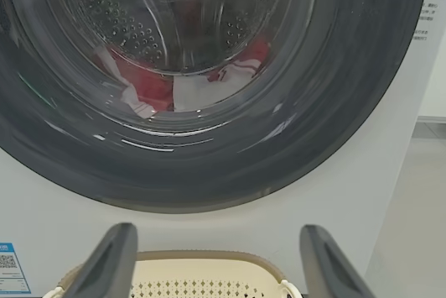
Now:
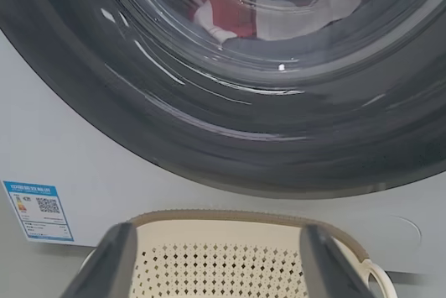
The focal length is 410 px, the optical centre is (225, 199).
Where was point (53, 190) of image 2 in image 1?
[10, 246]
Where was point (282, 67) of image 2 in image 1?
[196, 127]
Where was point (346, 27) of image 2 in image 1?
[241, 93]
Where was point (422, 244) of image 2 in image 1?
hidden
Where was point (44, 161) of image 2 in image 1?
[1, 219]
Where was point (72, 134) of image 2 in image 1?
[26, 194]
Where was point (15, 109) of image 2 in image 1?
out of view
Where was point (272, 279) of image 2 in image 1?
out of view
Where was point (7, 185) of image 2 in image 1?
out of view
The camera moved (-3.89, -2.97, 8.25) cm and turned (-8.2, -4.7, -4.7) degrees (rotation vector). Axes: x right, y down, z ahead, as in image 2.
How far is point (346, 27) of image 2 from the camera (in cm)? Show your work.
In image 1: (241, 93)
Lens distortion: small
With the camera's turn undone = (241, 93) rotated by (8.2, 4.7, 4.7) degrees = (288, 30)
Parallax in x = 288 - 346 = -58 px
Pixels from centre = 288 - 225 = 63 px
Depth = (focal length * move right - pixels from centre * move ahead) / parallax = (410 * (-3.89) - 63 * 8.25) / (-58) = (-1594.9 - 519.75) / (-58) = -2114.65 / (-58) = 36.5 cm
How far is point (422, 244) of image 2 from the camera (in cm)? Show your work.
In image 1: hidden, so can't triangulate
Estimated depth ~ 51.6 cm
